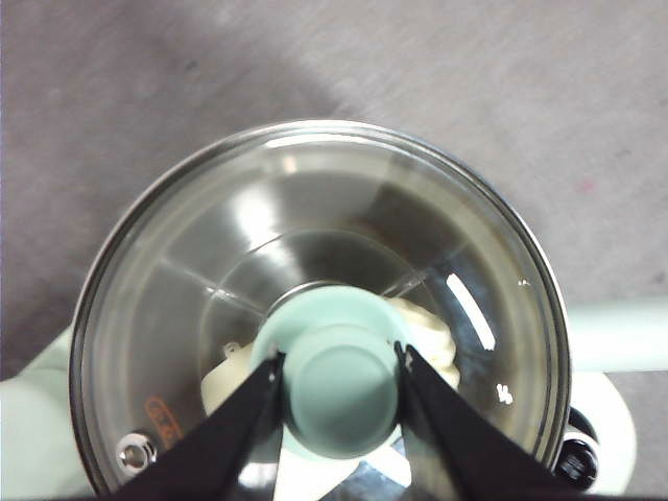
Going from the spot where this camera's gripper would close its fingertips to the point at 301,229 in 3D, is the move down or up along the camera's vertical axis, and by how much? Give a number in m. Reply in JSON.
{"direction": "up", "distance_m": 0.038}

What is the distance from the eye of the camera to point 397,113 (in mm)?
312

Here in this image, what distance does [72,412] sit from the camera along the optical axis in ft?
0.469

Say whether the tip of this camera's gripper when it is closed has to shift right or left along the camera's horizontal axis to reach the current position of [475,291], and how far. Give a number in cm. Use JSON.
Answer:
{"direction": "right", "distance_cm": 4.7}

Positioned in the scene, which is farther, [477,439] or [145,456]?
[145,456]

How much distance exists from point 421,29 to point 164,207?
239mm

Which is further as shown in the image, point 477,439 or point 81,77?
point 81,77

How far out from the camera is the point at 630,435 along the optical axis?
0.812 feet

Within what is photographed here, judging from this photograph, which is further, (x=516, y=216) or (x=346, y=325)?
(x=516, y=216)

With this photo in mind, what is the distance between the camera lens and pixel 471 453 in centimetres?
7.6

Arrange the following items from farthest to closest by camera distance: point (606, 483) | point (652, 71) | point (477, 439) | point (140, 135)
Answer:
1. point (652, 71)
2. point (140, 135)
3. point (606, 483)
4. point (477, 439)

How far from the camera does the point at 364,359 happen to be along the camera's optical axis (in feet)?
0.336

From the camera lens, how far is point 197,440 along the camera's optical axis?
0.266ft

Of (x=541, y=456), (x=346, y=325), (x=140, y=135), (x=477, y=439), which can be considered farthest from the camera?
(x=140, y=135)

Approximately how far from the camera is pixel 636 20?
13.10 inches

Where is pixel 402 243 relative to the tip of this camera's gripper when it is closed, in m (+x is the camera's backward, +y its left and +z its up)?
(-0.057, -0.022, 0.032)

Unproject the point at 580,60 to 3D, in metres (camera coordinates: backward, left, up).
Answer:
(-0.326, -0.163, 0.131)

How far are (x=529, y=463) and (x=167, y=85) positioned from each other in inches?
11.91

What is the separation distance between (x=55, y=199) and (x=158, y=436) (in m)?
0.199

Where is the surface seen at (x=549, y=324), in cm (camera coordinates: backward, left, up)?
(-15.6, -6.8, -2.4)

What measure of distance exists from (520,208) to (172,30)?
0.831ft

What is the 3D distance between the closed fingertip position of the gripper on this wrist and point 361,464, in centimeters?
6.7

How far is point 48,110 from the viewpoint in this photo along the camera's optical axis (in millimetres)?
296

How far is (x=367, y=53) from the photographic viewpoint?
1.033ft

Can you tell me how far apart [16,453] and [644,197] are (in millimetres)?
379

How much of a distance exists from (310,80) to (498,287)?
0.205 meters

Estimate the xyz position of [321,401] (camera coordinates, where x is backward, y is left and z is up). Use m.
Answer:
(-0.102, 0.004, -0.032)
